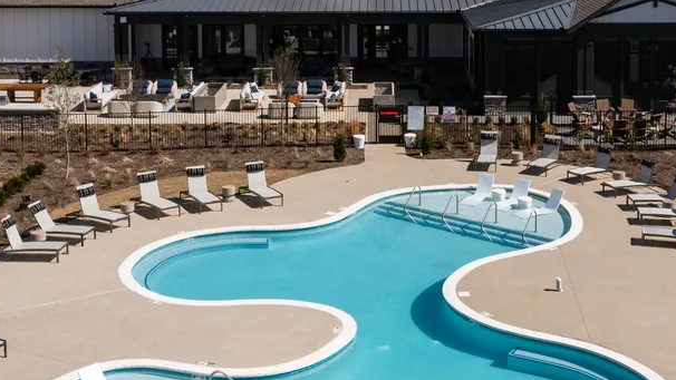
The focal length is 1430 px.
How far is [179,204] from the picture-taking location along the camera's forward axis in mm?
34220

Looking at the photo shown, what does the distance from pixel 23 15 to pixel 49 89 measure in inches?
445

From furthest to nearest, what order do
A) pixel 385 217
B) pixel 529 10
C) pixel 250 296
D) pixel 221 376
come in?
pixel 529 10 > pixel 385 217 > pixel 250 296 > pixel 221 376

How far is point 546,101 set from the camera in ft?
140

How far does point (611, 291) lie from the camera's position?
89.6ft

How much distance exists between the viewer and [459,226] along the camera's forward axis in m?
33.7

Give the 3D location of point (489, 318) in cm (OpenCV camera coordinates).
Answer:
(274, 232, 2592)

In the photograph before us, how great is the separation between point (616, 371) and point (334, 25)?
3348 cm

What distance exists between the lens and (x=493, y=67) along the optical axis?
4648cm

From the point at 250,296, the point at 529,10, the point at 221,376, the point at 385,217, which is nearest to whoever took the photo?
the point at 221,376

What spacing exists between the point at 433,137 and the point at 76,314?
16835 mm

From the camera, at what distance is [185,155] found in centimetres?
3992

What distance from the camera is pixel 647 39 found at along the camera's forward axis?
46.1m

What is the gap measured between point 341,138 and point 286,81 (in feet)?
31.3

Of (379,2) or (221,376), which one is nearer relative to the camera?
(221,376)

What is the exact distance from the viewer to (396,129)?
140 ft

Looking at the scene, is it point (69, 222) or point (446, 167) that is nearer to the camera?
point (69, 222)

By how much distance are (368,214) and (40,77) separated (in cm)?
2277

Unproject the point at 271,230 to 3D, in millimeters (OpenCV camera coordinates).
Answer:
(-1503, 908, 32521)

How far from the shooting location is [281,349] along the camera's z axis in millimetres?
24409

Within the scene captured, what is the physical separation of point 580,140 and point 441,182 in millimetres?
5713

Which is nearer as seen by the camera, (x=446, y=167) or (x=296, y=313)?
(x=296, y=313)

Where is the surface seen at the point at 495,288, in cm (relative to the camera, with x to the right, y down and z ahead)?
(306, 190, 2770)
